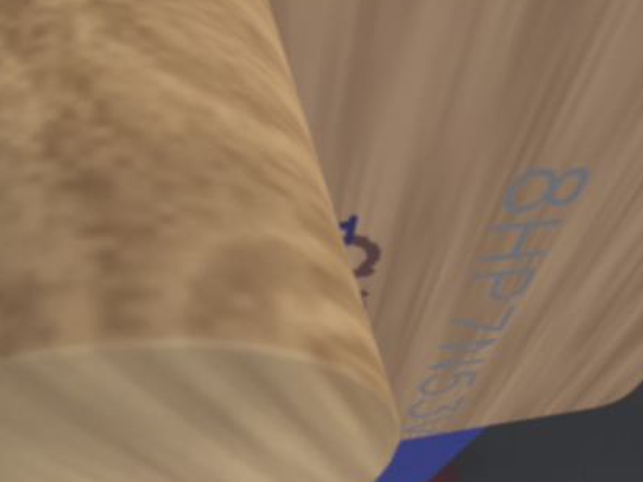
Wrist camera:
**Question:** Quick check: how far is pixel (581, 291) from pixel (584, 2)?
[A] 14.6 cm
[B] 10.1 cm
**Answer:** B

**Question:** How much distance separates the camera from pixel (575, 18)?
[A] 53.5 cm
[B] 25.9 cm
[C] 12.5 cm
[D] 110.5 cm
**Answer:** C

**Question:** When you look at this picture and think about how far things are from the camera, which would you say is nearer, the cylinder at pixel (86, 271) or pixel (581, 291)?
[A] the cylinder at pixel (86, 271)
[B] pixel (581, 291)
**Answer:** A

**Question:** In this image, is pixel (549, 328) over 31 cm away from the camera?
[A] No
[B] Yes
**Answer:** A

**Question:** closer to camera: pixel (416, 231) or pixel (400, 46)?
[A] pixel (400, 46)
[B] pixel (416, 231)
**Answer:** A

